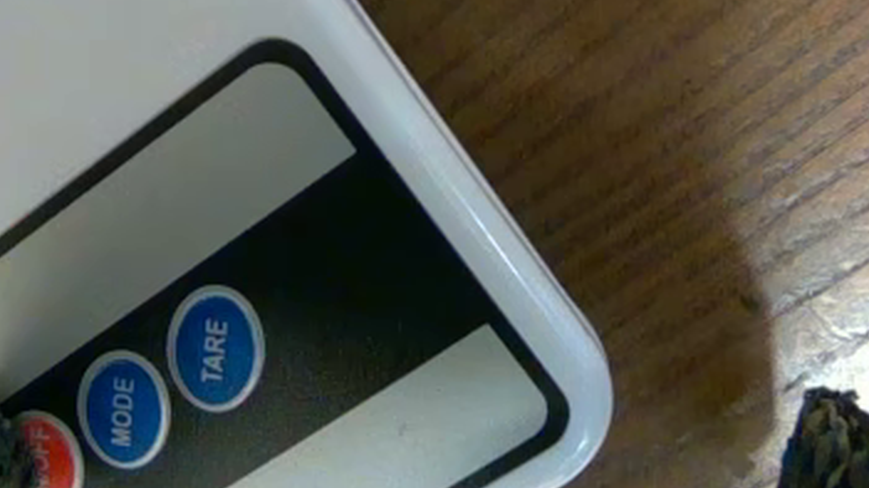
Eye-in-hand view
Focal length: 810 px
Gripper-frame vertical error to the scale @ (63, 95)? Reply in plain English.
The up/down move of the end effector in its own frame that lines it up with the scale @ (63, 95) is 4.2 centimetres up.
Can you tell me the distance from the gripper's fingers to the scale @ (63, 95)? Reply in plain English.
Measured at the fingertips, my distance to the scale @ (63, 95) is 5.6 centimetres.
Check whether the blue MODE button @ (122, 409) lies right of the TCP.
nope
